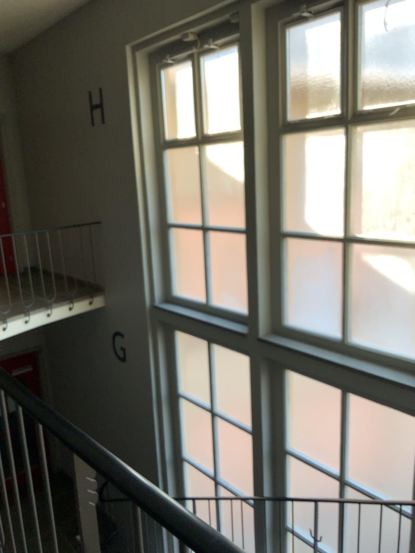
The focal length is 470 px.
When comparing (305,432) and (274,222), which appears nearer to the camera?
(274,222)

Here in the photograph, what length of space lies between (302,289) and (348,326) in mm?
611

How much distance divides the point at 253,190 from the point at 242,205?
0.95ft

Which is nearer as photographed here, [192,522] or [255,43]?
[192,522]

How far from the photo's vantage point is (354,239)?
3441 millimetres

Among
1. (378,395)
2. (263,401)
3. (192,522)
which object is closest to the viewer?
(192,522)

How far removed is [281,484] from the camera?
14.5 ft

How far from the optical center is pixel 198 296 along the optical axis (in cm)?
486

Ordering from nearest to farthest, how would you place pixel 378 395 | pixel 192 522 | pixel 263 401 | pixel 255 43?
pixel 192 522 → pixel 378 395 → pixel 255 43 → pixel 263 401

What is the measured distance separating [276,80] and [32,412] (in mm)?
3289

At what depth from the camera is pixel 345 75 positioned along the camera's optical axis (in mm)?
3264

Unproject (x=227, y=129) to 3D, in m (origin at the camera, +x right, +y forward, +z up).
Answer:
(0.17, 4.35, 1.36)

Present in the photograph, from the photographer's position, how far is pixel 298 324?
4168 millimetres

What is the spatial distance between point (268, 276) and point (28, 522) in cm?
293

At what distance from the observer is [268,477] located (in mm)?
4445

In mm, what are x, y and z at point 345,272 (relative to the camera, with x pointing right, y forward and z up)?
(1058, 3582, 21)

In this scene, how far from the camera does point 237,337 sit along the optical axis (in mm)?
4441

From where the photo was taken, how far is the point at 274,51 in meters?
3.65

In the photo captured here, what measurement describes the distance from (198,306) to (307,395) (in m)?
1.39

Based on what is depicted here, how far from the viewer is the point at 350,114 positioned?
330 cm

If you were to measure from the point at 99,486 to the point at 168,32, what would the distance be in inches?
168

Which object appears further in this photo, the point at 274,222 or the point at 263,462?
the point at 263,462

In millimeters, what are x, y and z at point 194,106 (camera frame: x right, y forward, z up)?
(-134, 4520, 1642)
